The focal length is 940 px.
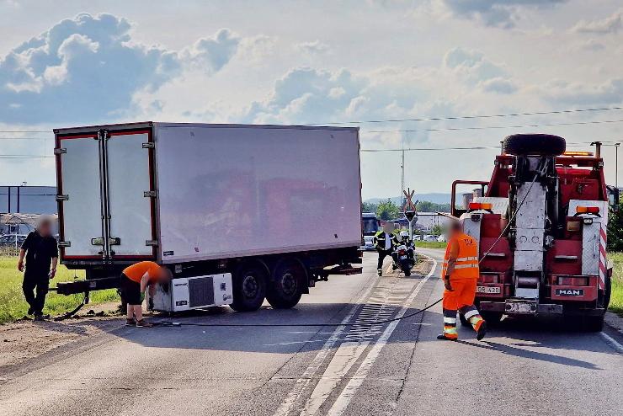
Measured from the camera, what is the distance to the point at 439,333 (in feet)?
45.4

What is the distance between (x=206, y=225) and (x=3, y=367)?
5.86 metres

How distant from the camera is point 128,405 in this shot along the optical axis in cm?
848

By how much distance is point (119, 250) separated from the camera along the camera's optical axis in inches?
634

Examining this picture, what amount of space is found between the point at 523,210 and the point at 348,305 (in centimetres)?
535

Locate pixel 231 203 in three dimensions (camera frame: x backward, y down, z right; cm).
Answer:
(-1697, -8, -144)

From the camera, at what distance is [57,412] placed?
8219 millimetres

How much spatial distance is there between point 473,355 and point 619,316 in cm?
669

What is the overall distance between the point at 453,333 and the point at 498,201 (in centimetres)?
292

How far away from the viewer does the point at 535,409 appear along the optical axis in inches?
321

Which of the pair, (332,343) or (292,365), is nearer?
(292,365)

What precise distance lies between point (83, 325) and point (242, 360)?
4.92 m

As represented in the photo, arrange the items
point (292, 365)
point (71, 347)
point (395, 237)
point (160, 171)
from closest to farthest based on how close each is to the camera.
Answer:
point (292, 365), point (71, 347), point (160, 171), point (395, 237)

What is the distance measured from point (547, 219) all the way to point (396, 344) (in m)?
3.46

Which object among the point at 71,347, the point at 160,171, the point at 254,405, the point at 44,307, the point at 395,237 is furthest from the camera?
the point at 395,237

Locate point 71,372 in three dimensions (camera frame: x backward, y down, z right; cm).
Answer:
(-1048, 184, -268)

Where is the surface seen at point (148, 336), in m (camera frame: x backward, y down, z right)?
(-13.73, 1.88, -2.38)

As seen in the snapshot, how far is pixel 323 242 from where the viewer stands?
62.1 feet

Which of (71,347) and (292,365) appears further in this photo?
(71,347)

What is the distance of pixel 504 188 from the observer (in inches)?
616

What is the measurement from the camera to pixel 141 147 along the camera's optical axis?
15695 millimetres

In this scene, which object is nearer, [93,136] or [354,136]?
[93,136]

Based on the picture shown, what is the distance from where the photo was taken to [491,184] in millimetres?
15734
